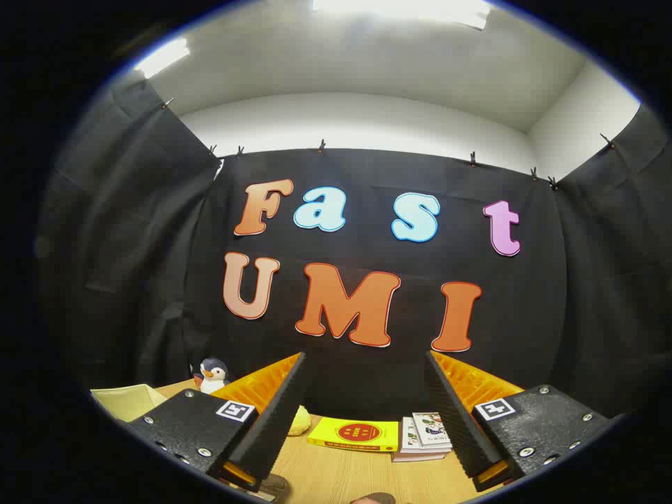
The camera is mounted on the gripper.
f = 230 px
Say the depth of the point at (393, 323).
about 32.3 in
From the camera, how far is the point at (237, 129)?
about 69.7 in
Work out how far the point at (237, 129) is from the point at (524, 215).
about 95.0 in
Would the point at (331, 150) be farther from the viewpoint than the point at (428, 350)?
yes
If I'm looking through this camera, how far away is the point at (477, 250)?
about 33.5 in
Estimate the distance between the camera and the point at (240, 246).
about 42.8 in
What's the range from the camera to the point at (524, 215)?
about 33.9 in
